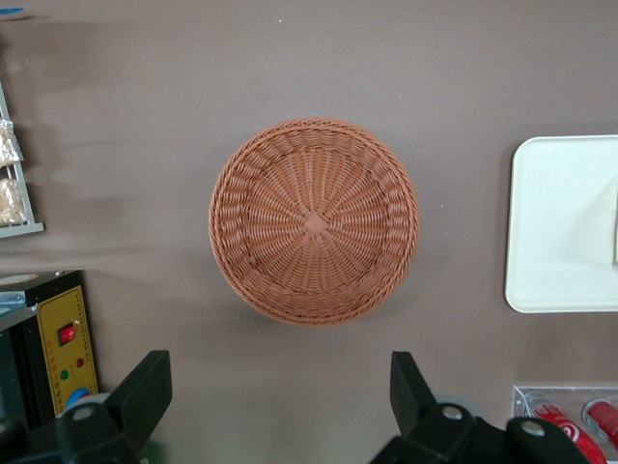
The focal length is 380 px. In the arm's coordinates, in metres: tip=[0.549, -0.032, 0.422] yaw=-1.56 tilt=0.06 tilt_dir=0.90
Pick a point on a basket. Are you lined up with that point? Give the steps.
Basket: pixel (315, 219)
Going straight down, the gripper lands at: (314, 236)
Offset right in the picture ≈ 0.001 m
Offset up in the picture ≈ 0.025 m
Picture right, in the arm's axes = (cos(yaw), sin(yaw)) = (cos(-1.56), sin(-1.56)) = (0.011, -1.000)
Picture up, in the arm's axes = (-sin(yaw), cos(yaw)) = (1.000, 0.011)
Move = offset right · picture right + offset up · picture up = 0.001 · (0.011, -1.000) + 0.025 · (1.000, 0.011) = (0.025, -0.001) m
Target = tip + move = (0.549, -0.032) + (0.025, -0.001) = (0.574, -0.033) m
Length of the move = √(0.025² + (-0.001)²) = 0.025 m
Lined up (within 0.02 m)? 0.025 ≥ 0.02, so no
